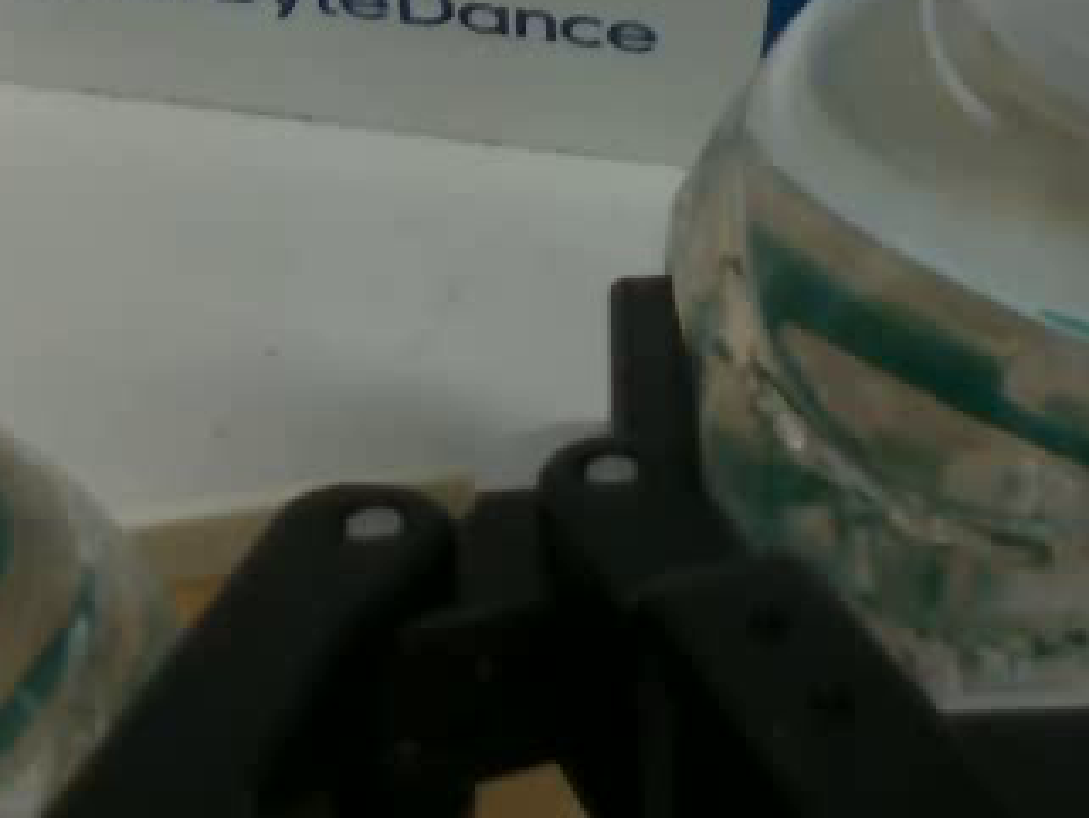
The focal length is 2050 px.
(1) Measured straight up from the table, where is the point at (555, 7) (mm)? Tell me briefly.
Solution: Relative to the table, the height of the point at (555, 7) is 45 mm.
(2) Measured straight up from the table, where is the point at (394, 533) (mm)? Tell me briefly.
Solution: Relative to the table, the height of the point at (394, 533) is 178 mm.
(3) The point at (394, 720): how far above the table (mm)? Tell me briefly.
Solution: The point at (394, 720) is 175 mm above the table.
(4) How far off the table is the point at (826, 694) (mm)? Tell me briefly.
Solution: Relative to the table, the height of the point at (826, 694) is 204 mm.
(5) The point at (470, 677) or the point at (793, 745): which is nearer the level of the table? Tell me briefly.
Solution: Of the point at (470, 677) and the point at (793, 745), the point at (470, 677) is lower.
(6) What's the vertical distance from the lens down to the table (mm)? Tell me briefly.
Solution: The camera is 311 mm above the table.
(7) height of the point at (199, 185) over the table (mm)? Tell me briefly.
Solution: Measured up from the table, the point at (199, 185) is at 0 mm.
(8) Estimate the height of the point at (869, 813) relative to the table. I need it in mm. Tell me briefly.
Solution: Measured up from the table, the point at (869, 813) is at 210 mm.
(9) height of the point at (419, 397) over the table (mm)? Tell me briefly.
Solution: Measured up from the table, the point at (419, 397) is at 0 mm.
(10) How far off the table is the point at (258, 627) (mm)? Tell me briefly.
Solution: Measured up from the table, the point at (258, 627) is at 186 mm.
